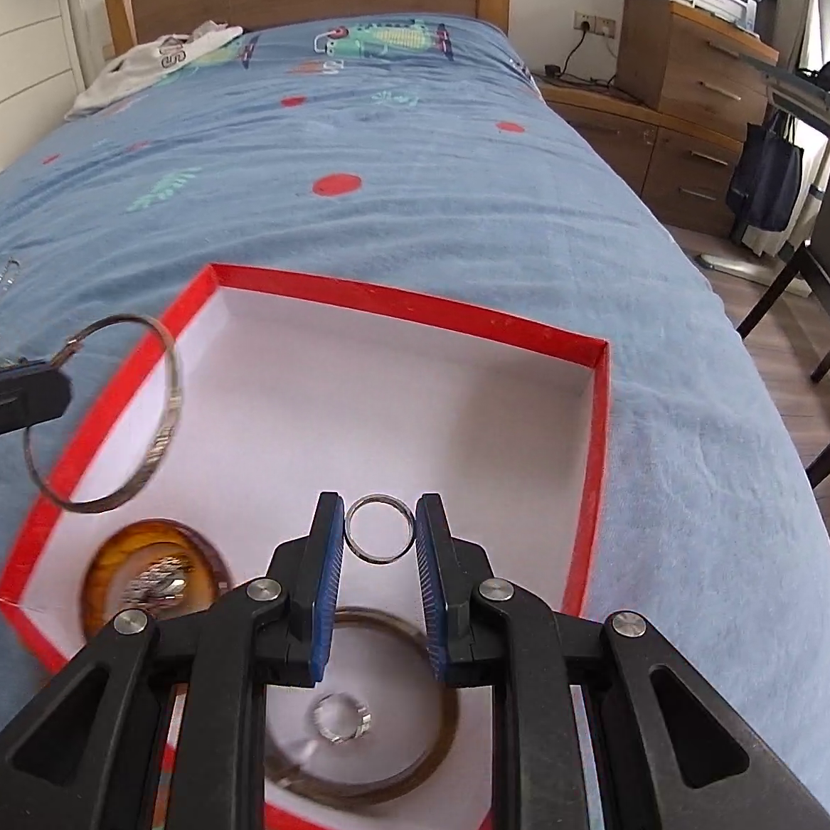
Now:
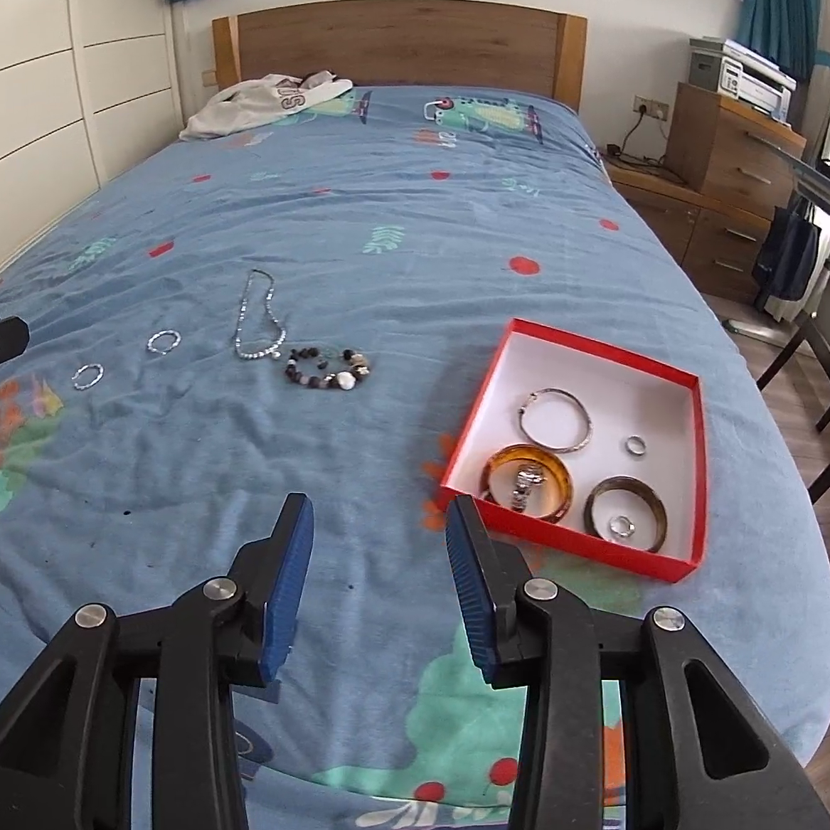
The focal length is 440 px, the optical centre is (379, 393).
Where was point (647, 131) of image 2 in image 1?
[592, 49]
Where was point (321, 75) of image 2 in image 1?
[205, 26]
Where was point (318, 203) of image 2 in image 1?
[127, 160]
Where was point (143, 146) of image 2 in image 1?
[44, 133]
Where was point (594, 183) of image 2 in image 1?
[511, 93]
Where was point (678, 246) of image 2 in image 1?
[636, 173]
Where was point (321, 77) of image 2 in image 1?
[205, 28]
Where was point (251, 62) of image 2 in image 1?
[146, 28]
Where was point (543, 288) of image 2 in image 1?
[348, 210]
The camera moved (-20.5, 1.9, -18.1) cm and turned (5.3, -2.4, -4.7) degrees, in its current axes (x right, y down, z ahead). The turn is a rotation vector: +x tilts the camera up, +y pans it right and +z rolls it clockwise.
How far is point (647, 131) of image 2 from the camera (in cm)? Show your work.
In image 1: (592, 49)
Lens distortion: too large to triangulate
Depth ≈ 139.7 cm
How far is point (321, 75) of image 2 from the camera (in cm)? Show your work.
In image 1: (205, 26)
Lens distortion: too large to triangulate
Depth ≈ 123.8 cm
